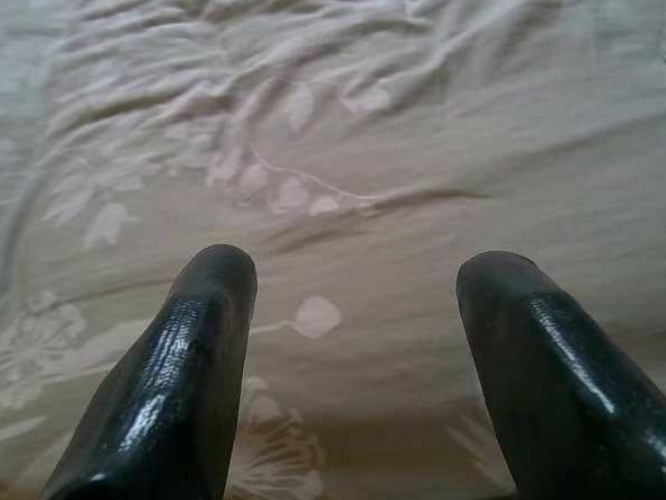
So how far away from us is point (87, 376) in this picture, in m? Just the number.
0.22
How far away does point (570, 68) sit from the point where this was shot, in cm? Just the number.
28
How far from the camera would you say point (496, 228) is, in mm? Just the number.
233
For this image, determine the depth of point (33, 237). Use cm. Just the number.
27
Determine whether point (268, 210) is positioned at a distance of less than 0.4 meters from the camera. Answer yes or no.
Yes.
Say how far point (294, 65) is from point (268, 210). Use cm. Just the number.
12
